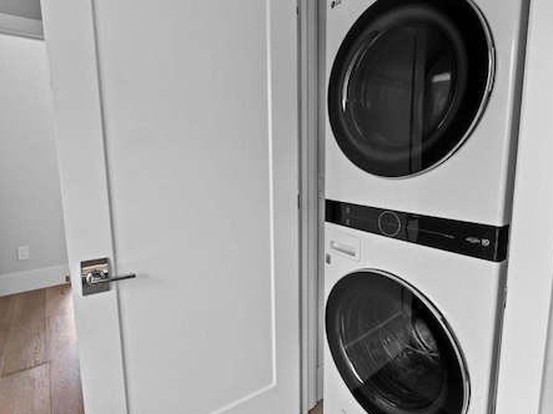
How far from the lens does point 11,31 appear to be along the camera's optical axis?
5.28 ft

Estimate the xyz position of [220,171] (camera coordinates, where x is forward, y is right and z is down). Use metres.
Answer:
(1.16, -0.20, -0.13)

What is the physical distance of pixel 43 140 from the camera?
3001 millimetres

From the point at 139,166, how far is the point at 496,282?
1.06 m

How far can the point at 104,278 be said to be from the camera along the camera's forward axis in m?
1.00

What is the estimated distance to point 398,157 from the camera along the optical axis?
96 centimetres

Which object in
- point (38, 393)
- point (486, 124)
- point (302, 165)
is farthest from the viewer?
point (38, 393)

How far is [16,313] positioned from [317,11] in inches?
120

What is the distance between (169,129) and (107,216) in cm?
33

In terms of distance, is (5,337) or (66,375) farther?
(5,337)

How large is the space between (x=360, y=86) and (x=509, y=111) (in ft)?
1.60

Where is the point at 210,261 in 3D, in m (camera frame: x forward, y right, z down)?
(1.19, -0.24, 0.20)

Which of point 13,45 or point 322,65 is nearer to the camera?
point 322,65

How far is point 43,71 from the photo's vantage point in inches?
117

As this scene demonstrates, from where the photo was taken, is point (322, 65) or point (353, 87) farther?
point (322, 65)

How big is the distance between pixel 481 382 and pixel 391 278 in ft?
1.14

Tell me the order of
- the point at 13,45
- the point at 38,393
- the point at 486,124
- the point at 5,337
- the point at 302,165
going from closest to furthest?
the point at 486,124
the point at 302,165
the point at 38,393
the point at 5,337
the point at 13,45

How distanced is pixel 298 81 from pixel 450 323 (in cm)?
103

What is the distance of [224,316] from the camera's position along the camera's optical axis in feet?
4.08

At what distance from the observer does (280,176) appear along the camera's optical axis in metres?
1.28

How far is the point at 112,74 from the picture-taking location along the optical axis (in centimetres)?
95

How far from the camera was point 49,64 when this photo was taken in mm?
862

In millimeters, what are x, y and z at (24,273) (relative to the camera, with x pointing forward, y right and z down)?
(2995, -2270, 596)
